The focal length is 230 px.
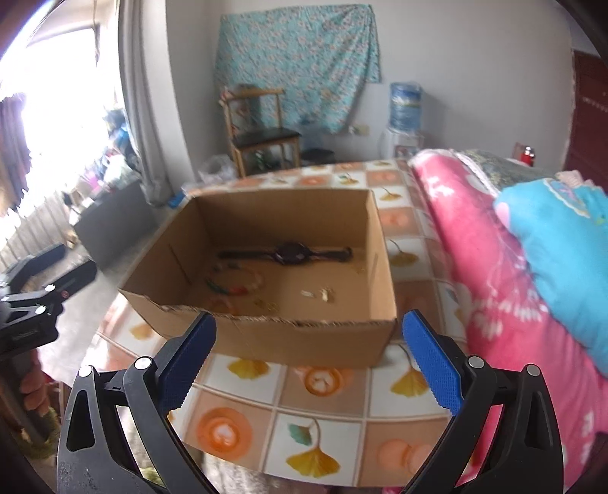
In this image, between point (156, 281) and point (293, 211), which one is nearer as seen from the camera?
point (156, 281)

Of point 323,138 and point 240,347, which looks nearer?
point 240,347

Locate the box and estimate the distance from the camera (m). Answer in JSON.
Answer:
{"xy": [289, 213], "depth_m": 0.361}

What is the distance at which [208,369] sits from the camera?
0.791ft

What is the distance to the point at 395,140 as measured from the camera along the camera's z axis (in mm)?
1488

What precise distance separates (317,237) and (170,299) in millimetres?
253

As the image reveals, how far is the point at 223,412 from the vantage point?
0.20 metres

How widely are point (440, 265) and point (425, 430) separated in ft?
0.81

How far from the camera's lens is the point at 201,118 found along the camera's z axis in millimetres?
1456

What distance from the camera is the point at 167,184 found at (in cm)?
156.1

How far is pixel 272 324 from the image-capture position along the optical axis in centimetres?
17.8

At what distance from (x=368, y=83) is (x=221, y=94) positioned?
113.8cm

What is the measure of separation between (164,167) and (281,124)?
3.164 ft

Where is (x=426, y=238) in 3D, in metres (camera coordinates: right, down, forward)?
(0.204, -0.022, 0.376)

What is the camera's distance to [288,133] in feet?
4.19

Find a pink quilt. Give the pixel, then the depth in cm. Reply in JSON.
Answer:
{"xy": [475, 236], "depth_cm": 35.0}

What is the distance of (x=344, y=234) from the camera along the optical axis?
1.219ft

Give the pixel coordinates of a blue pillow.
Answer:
(562, 243)

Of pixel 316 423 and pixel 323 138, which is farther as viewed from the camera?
pixel 323 138

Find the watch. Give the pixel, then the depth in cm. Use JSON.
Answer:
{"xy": [289, 254], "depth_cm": 36.7}

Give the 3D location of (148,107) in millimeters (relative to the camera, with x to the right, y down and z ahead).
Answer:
(-1164, -1029, 1146)
